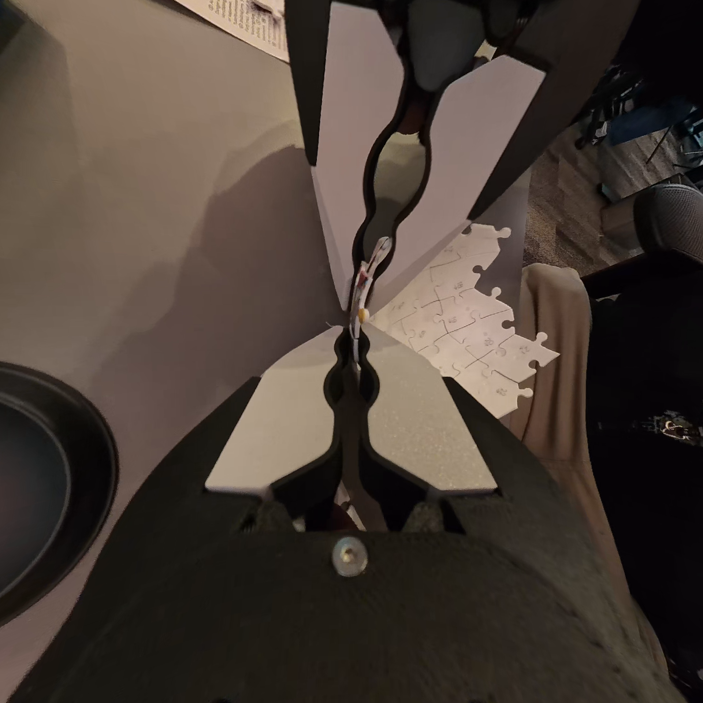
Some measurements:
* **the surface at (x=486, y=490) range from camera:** 2.5 in
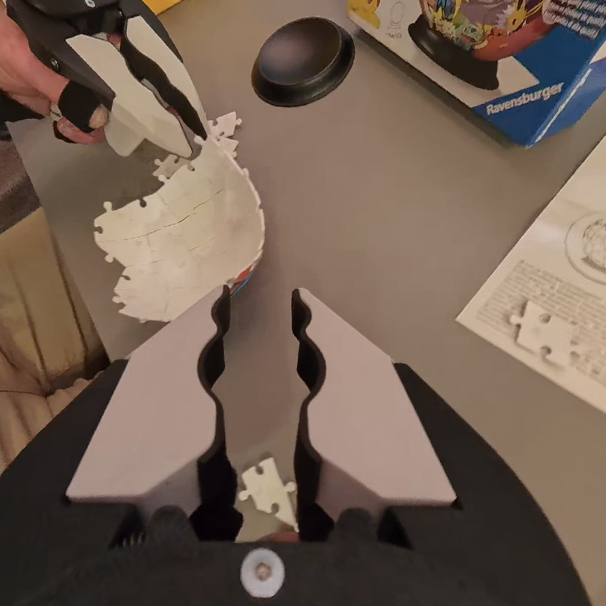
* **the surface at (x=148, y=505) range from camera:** 2.3 in
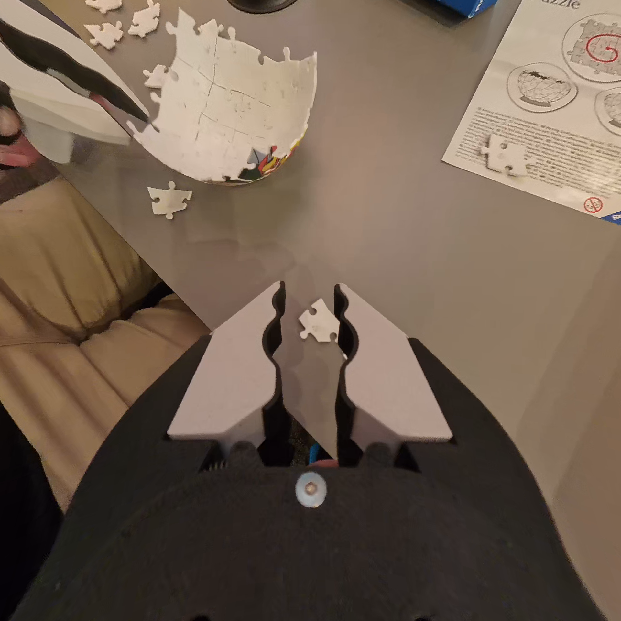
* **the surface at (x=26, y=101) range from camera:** 6.0 in
